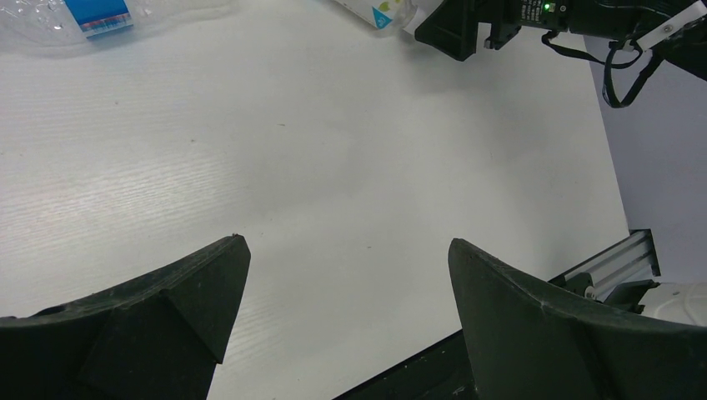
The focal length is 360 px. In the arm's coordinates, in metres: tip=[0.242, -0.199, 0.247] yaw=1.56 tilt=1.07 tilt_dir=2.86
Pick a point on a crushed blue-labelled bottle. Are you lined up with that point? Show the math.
Crushed blue-labelled bottle: at (45, 22)
Going straight down, the gripper lands at: (250, 245)
Gap right in the image ≈ -0.180 m
Gap up in the image ≈ 0.186 m
Image right, in the arm's axes = (cos(yaw), sin(yaw)) = (cos(1.56), sin(1.56)) = (0.011, 1.000)
Image up, in the arm's axes = (-sin(yaw), cos(yaw)) = (-1.000, 0.011)
Move = gap right × image right + gap up × image up = -0.180 × (0.011, 1.000) + 0.186 × (-1.000, 0.011) = (-0.188, -0.178) m
Goal = tip + move = (0.242, -0.199) + (-0.188, -0.178) = (0.054, -0.377) m
Length of the move = √((-0.188)² + (-0.178)²) = 0.259 m
Lined up (within 0.02 m)? 0.259 ≥ 0.02, so no
